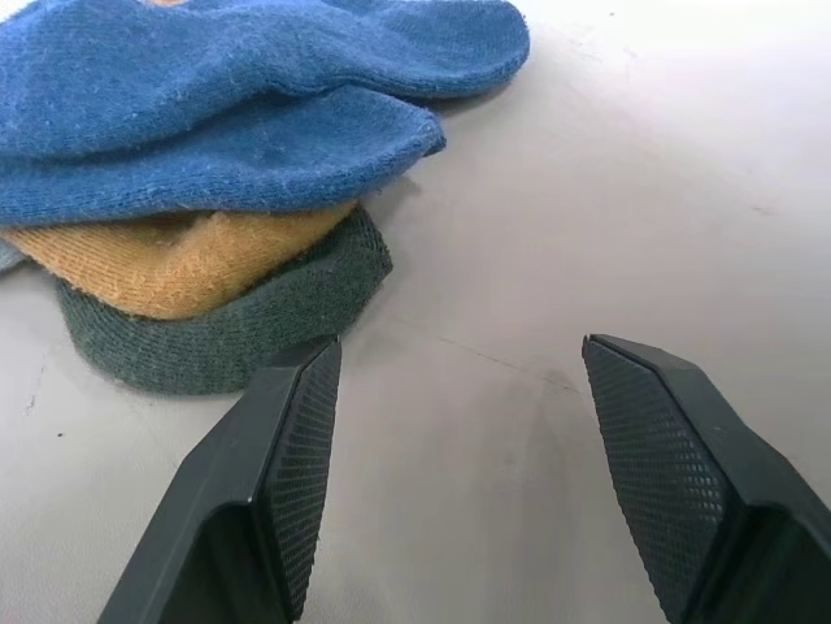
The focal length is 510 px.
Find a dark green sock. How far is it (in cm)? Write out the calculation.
Location: (221, 325)
Endpoints: (80, 352), (383, 278)
Size in the image = sqrt((383 - 80)**2 + (352 - 278)**2) = 312 px
Actual size ~ 6.8 cm
Depth = focal length * actual size / size in the image = 510 * 6.8 / 312 = 11.1 cm
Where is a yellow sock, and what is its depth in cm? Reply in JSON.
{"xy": [168, 254], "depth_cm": 10.7}
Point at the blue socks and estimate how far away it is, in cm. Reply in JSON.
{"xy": [234, 117], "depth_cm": 12.5}
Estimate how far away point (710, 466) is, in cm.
6.2
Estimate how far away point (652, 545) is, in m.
0.075
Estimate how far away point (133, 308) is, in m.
0.104
